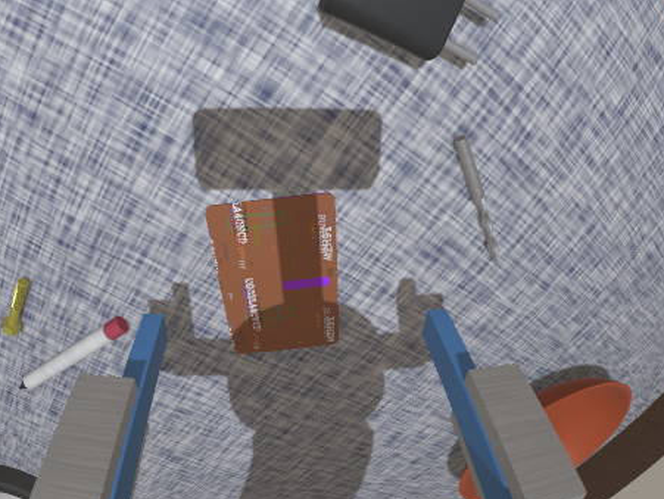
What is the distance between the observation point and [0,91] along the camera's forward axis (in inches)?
5.11

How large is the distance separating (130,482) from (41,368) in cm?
15.1

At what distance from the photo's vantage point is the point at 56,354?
20.4 centimetres

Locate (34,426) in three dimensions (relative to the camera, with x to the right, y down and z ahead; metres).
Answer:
(-0.201, 0.128, 0.237)

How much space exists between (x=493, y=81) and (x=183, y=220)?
142 millimetres

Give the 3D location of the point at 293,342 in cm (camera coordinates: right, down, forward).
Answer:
(-1.9, 4.7, 21.9)

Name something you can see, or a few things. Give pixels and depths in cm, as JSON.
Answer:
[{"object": "bolt", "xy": [13, 320], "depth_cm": 17.9}, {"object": "card", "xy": [277, 271], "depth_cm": 19.5}, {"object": "pen", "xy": [75, 352], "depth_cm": 19.4}]

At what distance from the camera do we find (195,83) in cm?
14.6

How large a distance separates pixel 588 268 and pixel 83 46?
0.912 feet

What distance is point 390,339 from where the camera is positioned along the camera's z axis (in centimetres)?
23.1

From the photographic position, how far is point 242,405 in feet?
0.798

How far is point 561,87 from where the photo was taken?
0.170m

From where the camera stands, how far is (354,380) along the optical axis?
24.4 cm

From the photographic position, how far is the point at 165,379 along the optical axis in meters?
0.223
